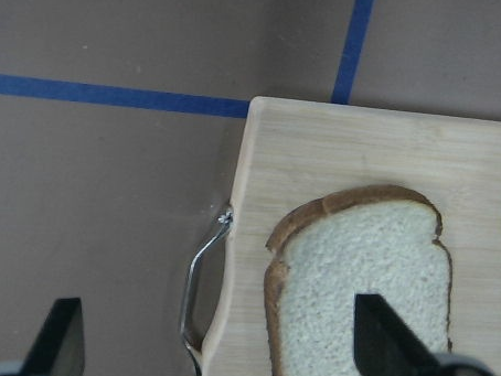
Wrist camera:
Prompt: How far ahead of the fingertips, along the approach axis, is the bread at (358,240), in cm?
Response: 11.4 centimeters

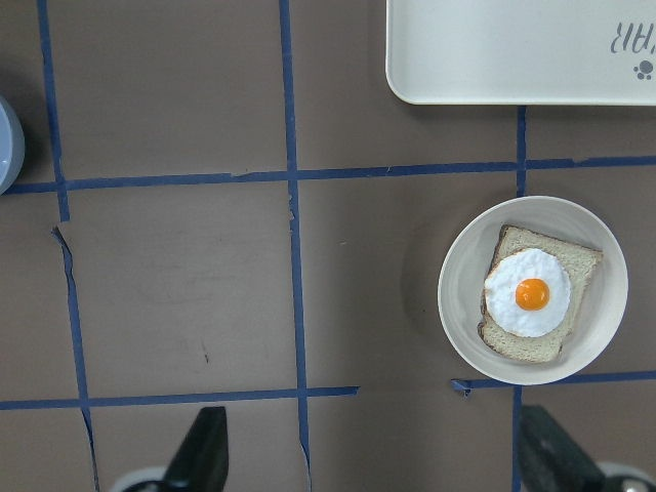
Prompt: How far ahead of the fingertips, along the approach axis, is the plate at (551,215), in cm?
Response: 34.0 centimeters

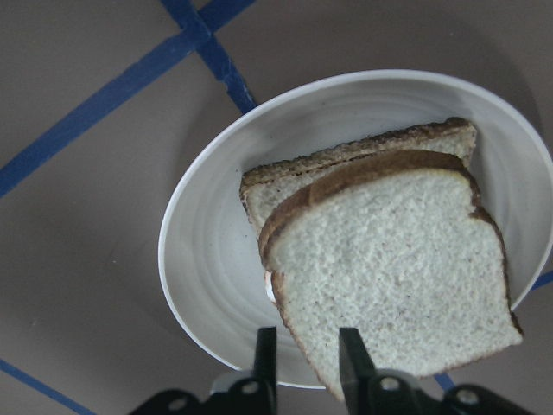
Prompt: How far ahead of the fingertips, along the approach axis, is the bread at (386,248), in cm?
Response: 1.1 centimeters

